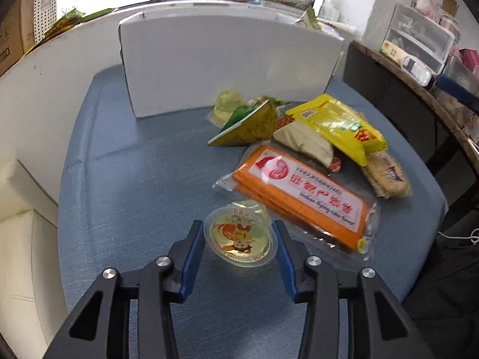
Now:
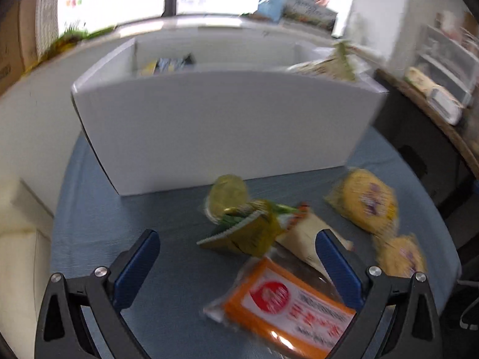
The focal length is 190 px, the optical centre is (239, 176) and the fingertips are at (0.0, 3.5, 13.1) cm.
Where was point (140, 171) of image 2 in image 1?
[159, 91]
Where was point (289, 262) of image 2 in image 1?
[285, 149]
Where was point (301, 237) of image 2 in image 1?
[292, 131]
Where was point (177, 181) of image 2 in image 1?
[186, 101]
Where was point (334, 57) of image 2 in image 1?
[304, 18]
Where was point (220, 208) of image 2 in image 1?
[224, 114]
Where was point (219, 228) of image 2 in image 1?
[232, 122]
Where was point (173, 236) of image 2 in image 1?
[186, 138]
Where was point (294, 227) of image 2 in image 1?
[286, 125]
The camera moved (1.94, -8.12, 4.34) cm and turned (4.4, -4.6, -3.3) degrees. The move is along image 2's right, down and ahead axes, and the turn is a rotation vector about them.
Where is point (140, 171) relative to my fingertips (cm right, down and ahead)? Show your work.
In image 1: (159, 91)
Lens distortion: too large to triangulate
Depth ≈ 15.3 cm
Right of the camera ≈ -8.8 cm
Down from the camera ≈ -0.4 cm
Offset = (right, down, depth) - fingertips = (-8.8, -0.4, 15.3) - (0.0, 3.5, 13.1) = (-8.8, -3.9, 2.2) cm
Between the fingers? no
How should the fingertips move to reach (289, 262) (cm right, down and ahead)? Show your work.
In image 1: (285, 149)
Lens distortion: too large to triangulate
Depth ≈ 14.3 cm
Right of the camera ≈ 4.3 cm
Down from the camera ≈ 7.2 cm
Offset = (right, down, depth) - fingertips = (4.3, 7.2, 14.3) - (0.0, 3.5, 13.1) = (4.3, 3.7, 1.2) cm
Between the fingers? no
